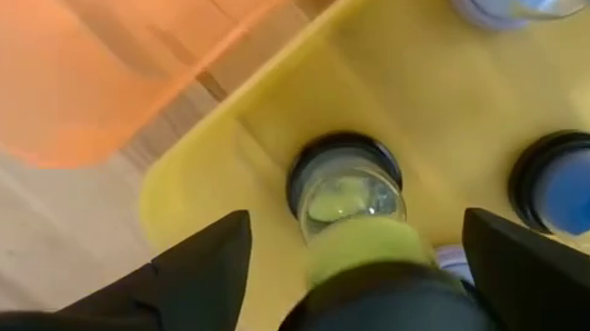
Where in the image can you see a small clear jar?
(344, 194)

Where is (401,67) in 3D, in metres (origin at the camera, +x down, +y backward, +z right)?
(-0.038, -0.154, 0.041)

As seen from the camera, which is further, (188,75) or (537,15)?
(188,75)

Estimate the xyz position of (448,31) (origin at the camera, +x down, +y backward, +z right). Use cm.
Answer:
(-5.1, -14.9, 5.8)

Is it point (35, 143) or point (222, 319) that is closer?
point (222, 319)

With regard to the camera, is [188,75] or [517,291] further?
[188,75]

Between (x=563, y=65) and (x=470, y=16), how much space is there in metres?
0.05

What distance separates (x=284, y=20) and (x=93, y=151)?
0.09 metres

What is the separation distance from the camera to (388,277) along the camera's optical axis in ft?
0.23

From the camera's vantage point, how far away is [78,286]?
0.19 m

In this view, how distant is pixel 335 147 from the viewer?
0.16 m

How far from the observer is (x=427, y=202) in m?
0.17

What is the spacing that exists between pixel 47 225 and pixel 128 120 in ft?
0.20

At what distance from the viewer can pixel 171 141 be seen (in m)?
0.17

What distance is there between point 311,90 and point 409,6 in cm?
4.8

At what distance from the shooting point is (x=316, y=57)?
0.502 ft

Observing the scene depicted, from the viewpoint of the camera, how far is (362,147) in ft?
0.51

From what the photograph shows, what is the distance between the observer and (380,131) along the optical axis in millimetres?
163
